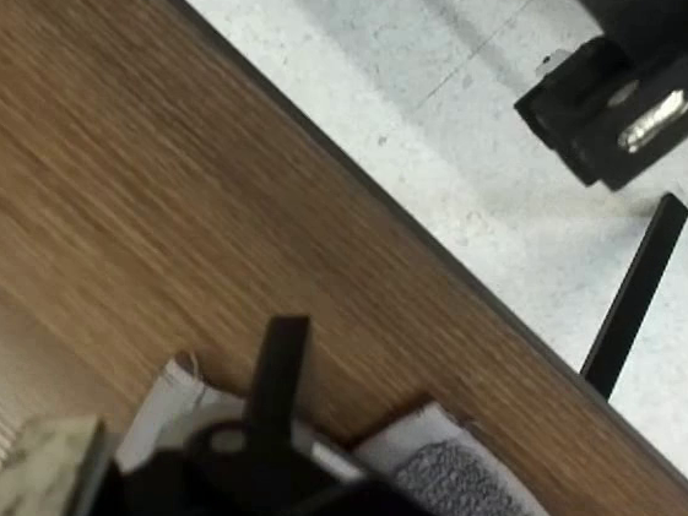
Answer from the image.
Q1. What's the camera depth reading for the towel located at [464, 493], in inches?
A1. ~11 inches.

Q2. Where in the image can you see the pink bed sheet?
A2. No pink bed sheet visible.

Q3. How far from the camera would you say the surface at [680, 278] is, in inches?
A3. ~40 inches.

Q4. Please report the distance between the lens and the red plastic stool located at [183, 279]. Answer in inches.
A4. No red plastic stool in this image.

